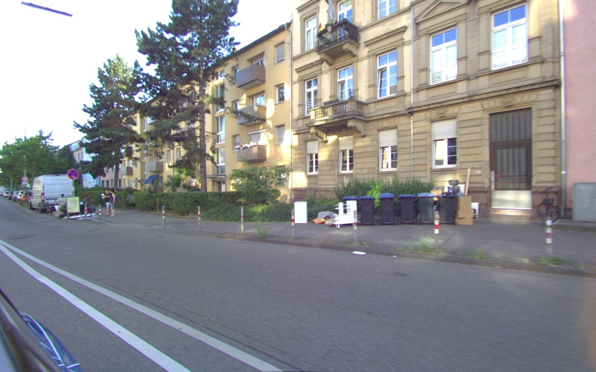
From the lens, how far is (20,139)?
100 ft

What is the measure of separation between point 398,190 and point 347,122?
5.55m

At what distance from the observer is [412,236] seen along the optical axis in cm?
881

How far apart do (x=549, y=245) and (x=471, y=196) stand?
3.34 metres

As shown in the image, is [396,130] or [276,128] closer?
[396,130]

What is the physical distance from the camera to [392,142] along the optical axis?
15577mm

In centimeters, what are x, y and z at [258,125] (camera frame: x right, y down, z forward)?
(-257, -426, 2286)

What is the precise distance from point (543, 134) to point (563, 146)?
0.73 metres

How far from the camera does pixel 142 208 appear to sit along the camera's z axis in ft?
65.1

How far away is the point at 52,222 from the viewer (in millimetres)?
17010

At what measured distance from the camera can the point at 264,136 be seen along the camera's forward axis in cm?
2269

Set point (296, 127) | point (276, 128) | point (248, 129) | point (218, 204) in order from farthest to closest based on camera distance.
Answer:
1. point (248, 129)
2. point (276, 128)
3. point (296, 127)
4. point (218, 204)

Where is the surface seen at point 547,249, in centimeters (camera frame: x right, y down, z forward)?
(568, 141, 693)

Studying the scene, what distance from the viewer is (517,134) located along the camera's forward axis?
1171 cm

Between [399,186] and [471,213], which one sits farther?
[399,186]

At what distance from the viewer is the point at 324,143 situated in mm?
18340

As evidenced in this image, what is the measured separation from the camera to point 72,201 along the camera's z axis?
23.1m

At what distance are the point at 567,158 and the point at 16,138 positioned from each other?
4134 centimetres

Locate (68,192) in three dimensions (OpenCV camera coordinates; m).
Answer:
(-16.70, 0.53, 23.01)

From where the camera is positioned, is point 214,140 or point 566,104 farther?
point 214,140

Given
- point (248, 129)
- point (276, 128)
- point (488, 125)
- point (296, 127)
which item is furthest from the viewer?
point (248, 129)

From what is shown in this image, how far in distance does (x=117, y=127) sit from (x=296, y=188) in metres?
25.5

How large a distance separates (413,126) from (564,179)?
5766 mm
